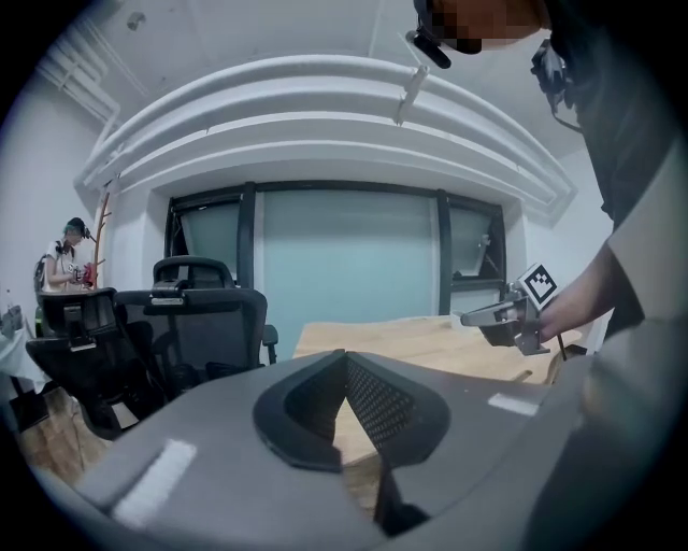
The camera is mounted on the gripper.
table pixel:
x=430, y=338
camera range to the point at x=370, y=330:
83.3 cm
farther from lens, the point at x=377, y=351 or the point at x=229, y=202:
The point at x=229, y=202
